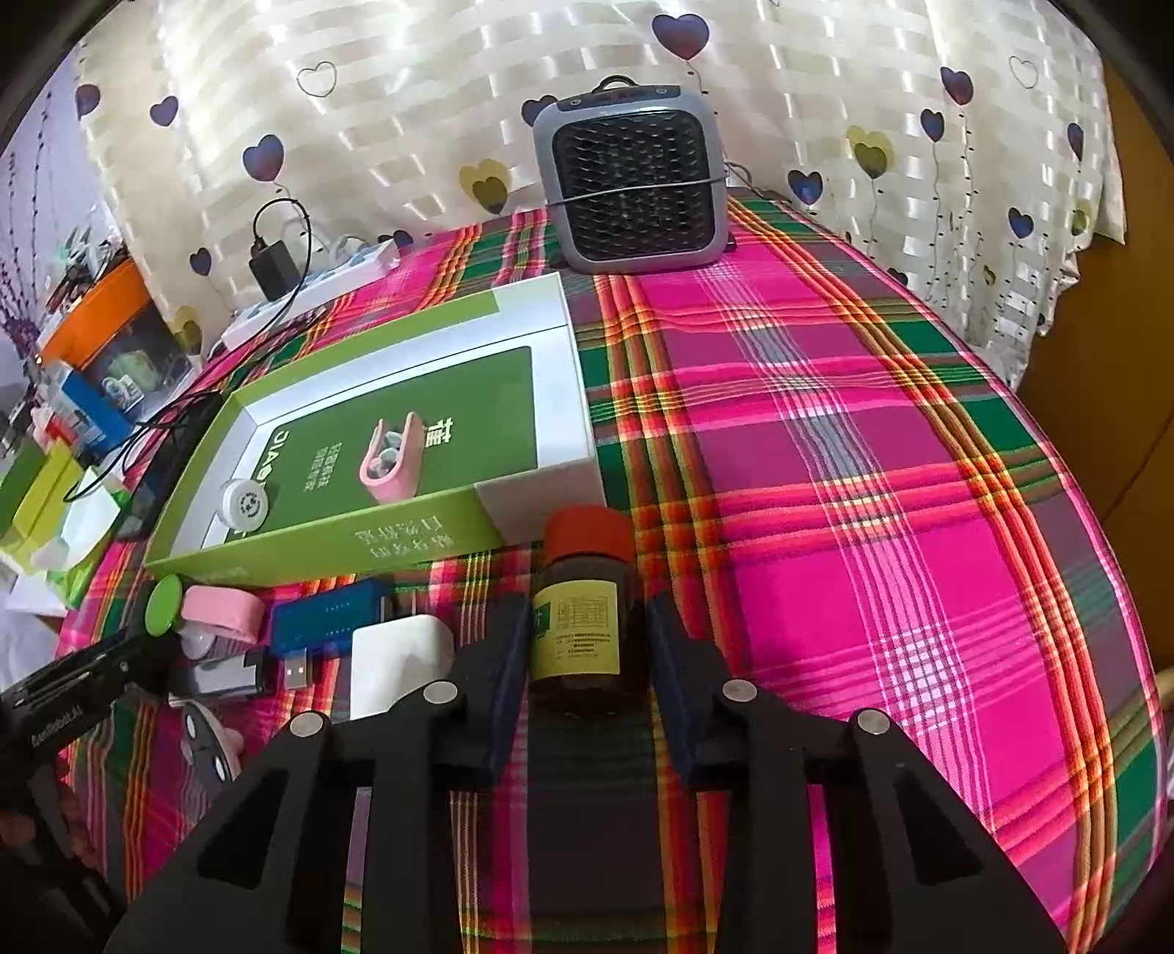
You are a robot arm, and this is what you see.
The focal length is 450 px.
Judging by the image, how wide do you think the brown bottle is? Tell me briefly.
roughly 2.5 cm
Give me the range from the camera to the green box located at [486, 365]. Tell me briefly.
That's 23.6 cm.
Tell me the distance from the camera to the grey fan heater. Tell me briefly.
Depth: 21.7 cm.
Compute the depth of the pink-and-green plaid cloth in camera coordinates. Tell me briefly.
I'd estimate 14.3 cm.
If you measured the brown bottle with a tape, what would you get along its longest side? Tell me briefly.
Roughly 5.7 cm.
